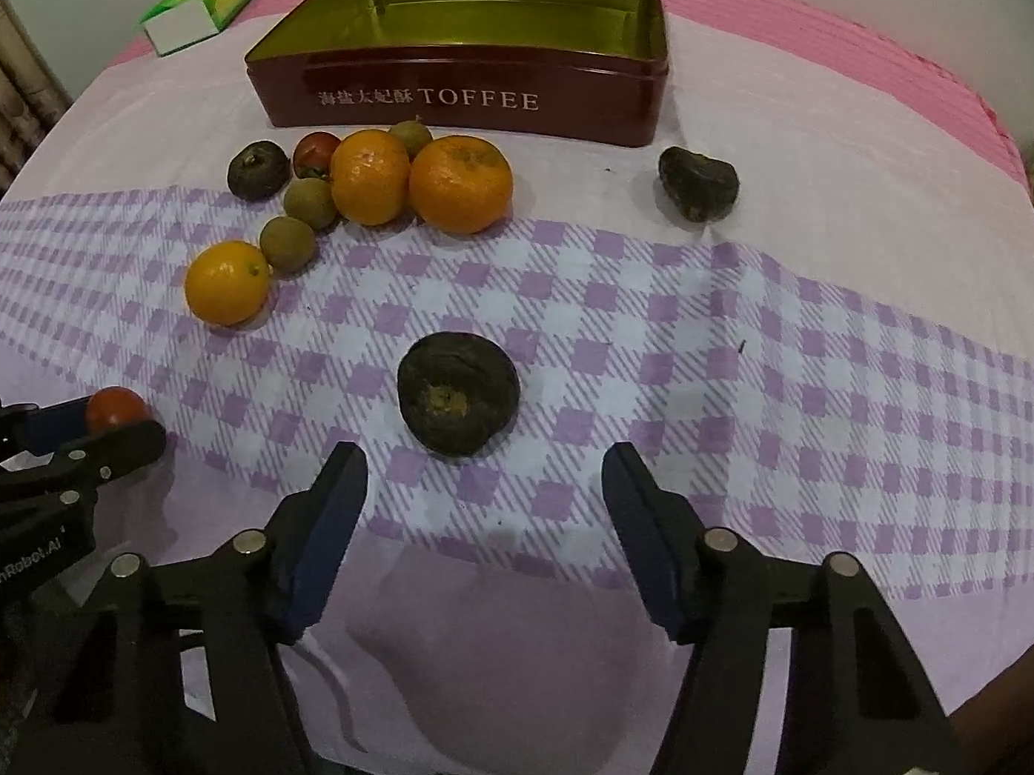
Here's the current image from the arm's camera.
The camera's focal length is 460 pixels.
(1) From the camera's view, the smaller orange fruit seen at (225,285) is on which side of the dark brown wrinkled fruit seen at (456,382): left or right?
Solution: left
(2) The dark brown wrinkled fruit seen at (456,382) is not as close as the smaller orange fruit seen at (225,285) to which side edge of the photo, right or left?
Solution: left
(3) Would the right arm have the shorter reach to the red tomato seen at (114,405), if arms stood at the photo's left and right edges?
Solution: no
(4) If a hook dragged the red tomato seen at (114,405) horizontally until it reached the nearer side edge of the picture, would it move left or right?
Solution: left
